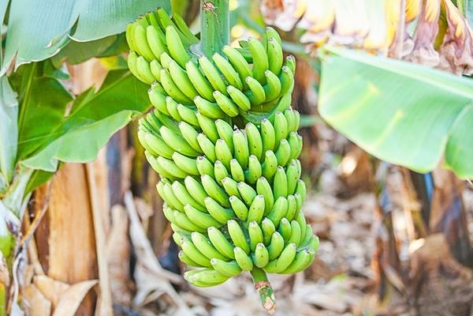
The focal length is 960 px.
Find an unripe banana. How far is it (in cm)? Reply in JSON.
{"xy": [258, 59], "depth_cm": 268.9}
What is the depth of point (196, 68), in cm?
266.3
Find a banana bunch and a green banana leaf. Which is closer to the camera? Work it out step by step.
Banana bunch: pixel (223, 149), depth ≈ 260.0 cm
Green banana leaf: pixel (80, 117), depth ≈ 332.0 cm
Depths: 260.0 < 332.0
Closer: banana bunch
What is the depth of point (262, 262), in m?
2.594
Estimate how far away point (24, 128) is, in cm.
336.0
